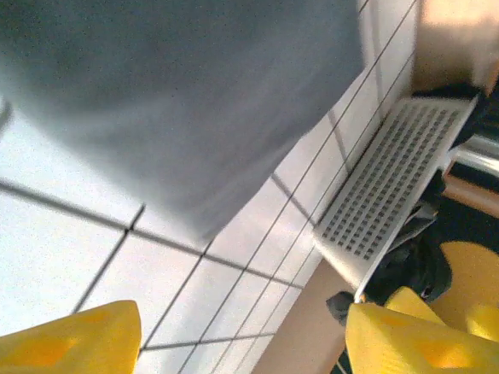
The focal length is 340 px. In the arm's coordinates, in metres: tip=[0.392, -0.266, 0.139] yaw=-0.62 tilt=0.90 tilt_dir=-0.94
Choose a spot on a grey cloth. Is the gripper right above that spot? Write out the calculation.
Grey cloth: pixel (183, 90)
Going straight down, the gripper lands at: (35, 157)
Error right in the image ~ 0.063 m
Error up in the image ~ 0.020 m
Image right, in the arm's axes = (cos(yaw), sin(yaw)) = (cos(-0.62), sin(-0.62)) = (0.814, -0.581)
Image up, in the arm's axes = (-sin(yaw), cos(yaw)) = (0.581, 0.814)
Move = error right * image right + error up * image up = 0.063 * (0.814, -0.581) + 0.020 * (0.581, 0.814) = (0.063, -0.020) m
New position = tip + move = (0.392, -0.266) + (0.063, -0.020) = (0.455, -0.286) m
Distance to move = sqrt(0.063**2 + (-0.020)**2) = 0.066 m
Lined up (within 0.02 m)? 0.066 >= 0.02, so no
